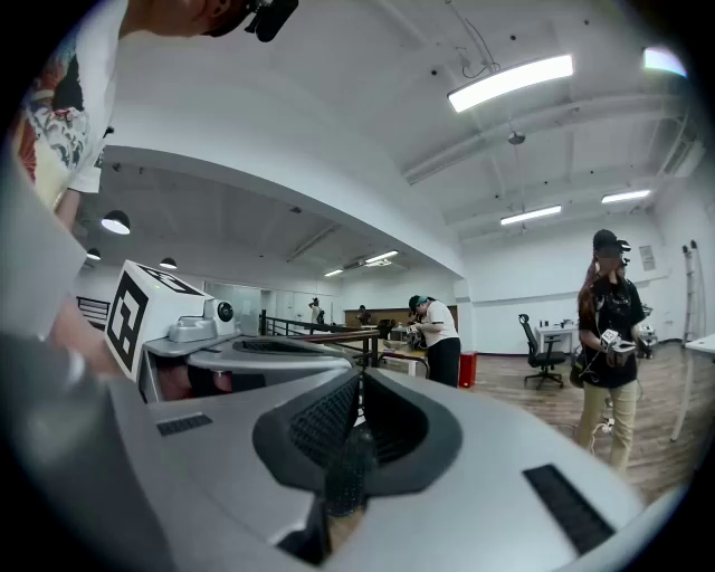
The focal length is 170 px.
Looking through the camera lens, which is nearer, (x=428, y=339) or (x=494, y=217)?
(x=428, y=339)

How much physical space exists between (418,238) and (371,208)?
3.591 feet

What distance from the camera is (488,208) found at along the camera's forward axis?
295.8cm

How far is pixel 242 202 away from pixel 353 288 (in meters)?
5.221

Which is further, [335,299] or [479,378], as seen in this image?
[335,299]

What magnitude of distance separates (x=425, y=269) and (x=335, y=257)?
3440mm

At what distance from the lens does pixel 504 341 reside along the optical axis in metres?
3.568

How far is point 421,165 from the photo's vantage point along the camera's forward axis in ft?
7.471

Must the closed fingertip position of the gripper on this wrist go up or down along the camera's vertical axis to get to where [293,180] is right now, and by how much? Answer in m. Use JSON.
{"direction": "up", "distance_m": 0.956}

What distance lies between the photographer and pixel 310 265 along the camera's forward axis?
6.940 m

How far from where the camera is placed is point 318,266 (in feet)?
23.105

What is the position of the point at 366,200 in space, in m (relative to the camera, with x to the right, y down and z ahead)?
(0.087, -1.016, 1.834)

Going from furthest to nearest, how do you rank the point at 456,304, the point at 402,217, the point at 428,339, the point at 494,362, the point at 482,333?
the point at 456,304
the point at 482,333
the point at 494,362
the point at 402,217
the point at 428,339

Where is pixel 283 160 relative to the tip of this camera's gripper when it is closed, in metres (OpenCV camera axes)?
(-0.643, -1.139, 1.057)

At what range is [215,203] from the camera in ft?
10.041

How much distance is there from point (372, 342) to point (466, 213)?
143.29 inches

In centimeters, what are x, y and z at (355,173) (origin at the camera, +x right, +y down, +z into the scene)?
(-4.3, -134.0, 175.9)

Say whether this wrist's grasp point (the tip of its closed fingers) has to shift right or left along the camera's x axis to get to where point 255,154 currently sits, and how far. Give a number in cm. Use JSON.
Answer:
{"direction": "left", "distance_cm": 81.7}

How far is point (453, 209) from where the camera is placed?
3510mm

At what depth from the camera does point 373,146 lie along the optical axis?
2.061 m

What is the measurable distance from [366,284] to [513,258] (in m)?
5.217

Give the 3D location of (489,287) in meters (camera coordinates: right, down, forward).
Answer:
(3.577, 0.000, 3.957)

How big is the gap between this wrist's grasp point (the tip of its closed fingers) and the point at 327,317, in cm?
615.9

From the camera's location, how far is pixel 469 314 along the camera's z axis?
426.3cm

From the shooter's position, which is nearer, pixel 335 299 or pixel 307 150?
pixel 307 150

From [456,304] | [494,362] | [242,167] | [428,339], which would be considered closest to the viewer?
[242,167]

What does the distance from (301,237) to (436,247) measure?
3979mm
